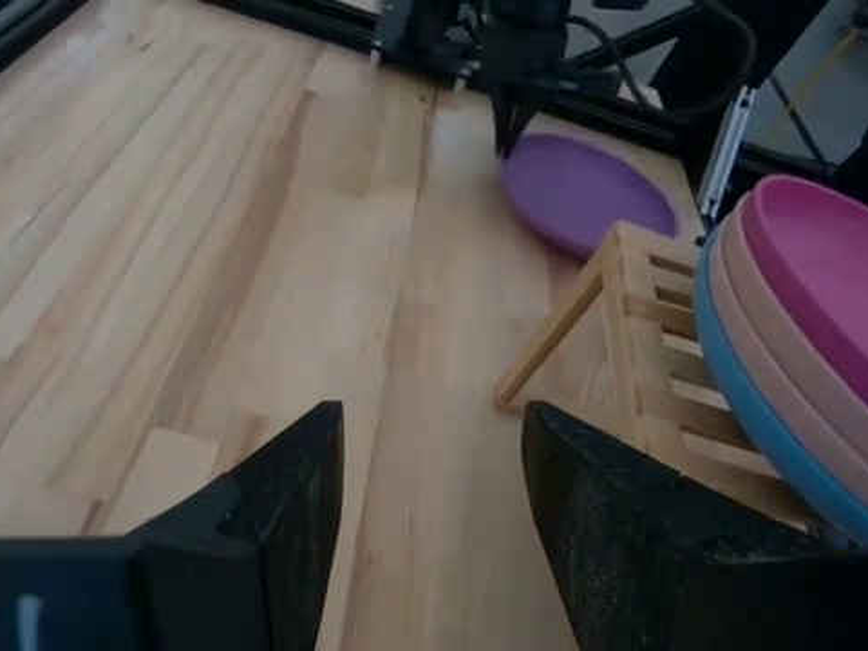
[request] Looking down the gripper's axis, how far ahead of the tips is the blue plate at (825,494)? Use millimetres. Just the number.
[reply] 65
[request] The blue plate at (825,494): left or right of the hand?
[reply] right
